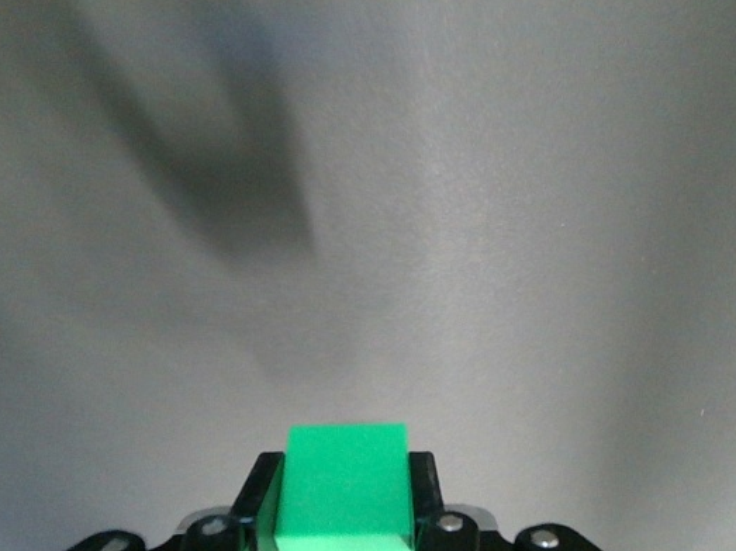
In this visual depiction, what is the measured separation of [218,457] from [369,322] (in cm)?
12.2

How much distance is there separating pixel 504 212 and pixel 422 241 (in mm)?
32

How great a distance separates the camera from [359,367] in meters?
0.253

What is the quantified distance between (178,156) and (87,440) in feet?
0.548

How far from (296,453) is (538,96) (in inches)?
5.31

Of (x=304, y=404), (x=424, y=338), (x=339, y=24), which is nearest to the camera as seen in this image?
(x=339, y=24)

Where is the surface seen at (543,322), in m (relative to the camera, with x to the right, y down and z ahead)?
(0.080, 0.022, 0.245)

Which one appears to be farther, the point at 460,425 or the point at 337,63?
the point at 460,425

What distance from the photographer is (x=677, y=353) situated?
267 millimetres

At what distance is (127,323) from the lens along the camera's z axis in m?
0.224

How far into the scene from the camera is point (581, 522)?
373 mm

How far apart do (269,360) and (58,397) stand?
98mm

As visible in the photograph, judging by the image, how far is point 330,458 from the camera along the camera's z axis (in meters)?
0.146

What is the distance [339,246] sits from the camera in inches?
8.24

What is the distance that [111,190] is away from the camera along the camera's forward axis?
0.613 ft

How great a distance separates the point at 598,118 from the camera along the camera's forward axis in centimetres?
18.6

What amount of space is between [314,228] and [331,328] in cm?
5.2

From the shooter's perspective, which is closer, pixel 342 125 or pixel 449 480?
pixel 342 125

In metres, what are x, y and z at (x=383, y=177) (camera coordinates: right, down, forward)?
(0.005, -0.034, 0.193)

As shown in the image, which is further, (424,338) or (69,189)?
(424,338)

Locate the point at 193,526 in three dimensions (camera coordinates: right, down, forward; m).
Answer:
(-0.038, 0.055, 0.118)

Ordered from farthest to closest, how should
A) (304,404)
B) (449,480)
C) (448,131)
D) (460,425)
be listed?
1. (449,480)
2. (460,425)
3. (304,404)
4. (448,131)

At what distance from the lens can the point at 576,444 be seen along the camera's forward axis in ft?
1.020
